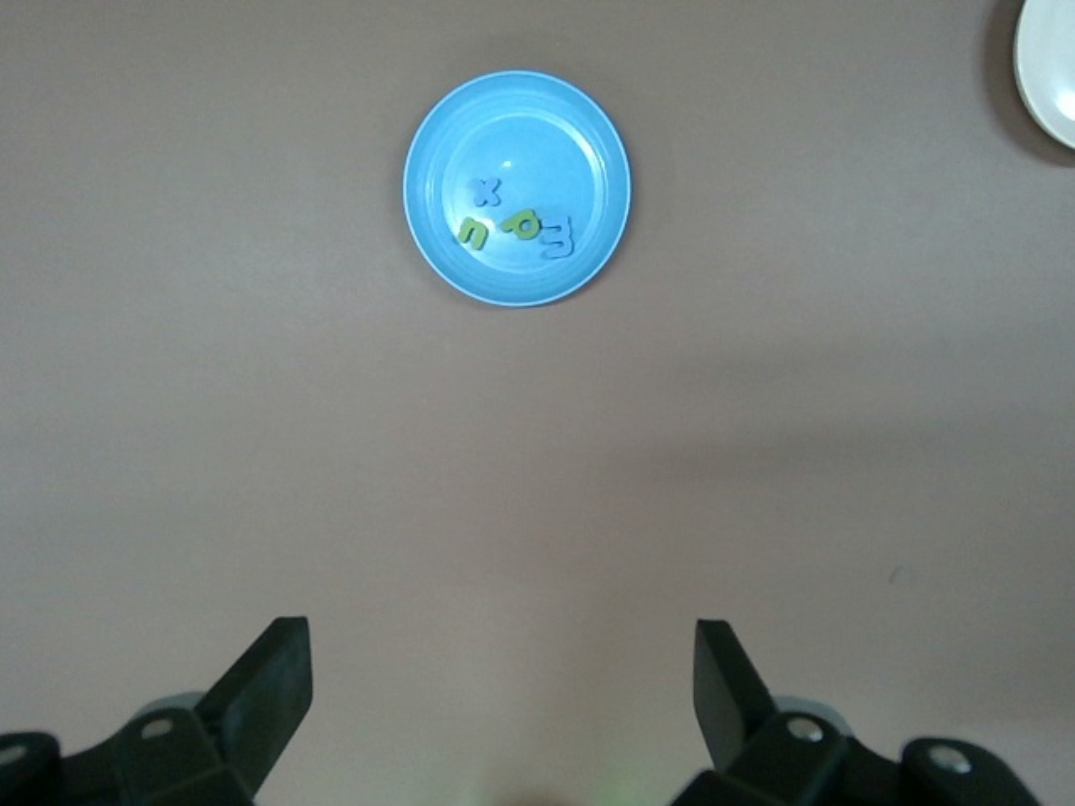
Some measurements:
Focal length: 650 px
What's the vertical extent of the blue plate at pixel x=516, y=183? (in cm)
2.0 centimetres

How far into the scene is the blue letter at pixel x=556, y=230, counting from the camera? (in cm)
59.0 centimetres

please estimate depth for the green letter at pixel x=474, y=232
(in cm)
59.1 centimetres

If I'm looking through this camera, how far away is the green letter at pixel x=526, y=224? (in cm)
59.0 centimetres

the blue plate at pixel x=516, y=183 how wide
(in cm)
19.8 centimetres

